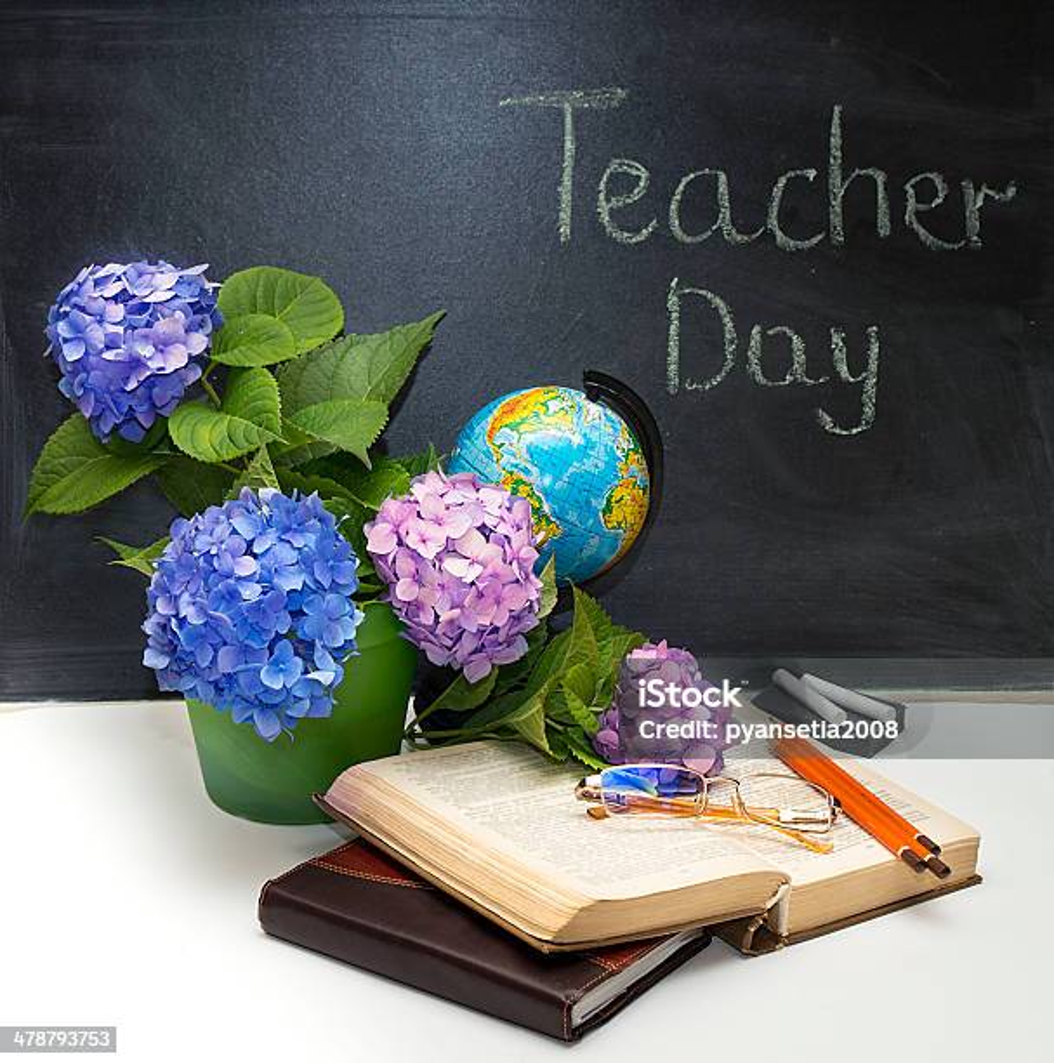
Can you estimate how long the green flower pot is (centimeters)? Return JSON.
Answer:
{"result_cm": 12.2}
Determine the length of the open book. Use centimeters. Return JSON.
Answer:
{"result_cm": 28.8}
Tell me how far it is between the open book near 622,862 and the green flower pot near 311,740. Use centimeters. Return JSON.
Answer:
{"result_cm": 19.3}
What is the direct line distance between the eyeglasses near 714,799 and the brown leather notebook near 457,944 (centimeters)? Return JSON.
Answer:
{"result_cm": 18.0}
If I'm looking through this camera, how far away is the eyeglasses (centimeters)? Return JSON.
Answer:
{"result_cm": 102.2}
